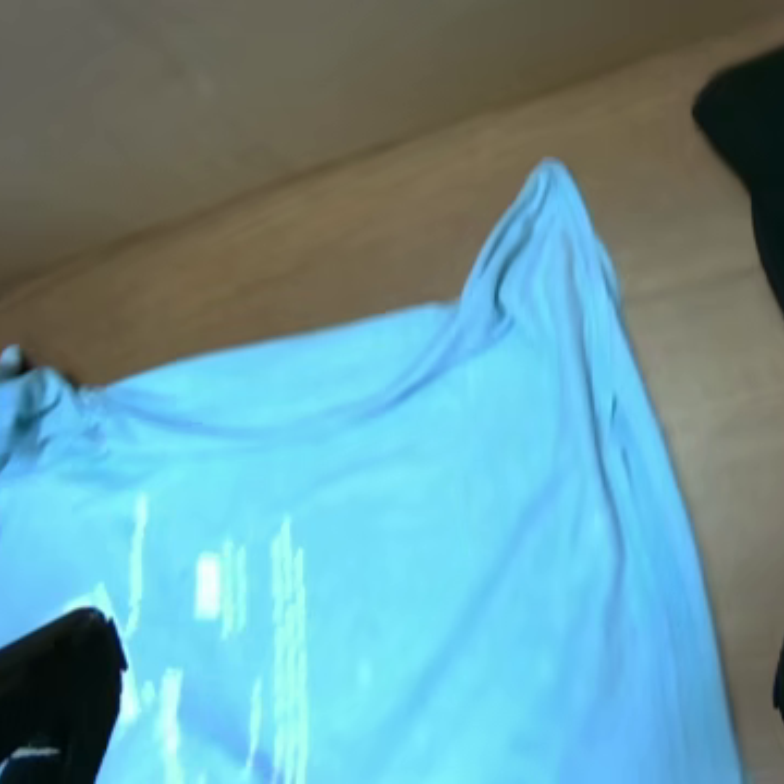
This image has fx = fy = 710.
(1) The light blue T-shirt @ 356,508 within 28 centimetres of the fingers' ends? Answer in JSON.
Solution: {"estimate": false}
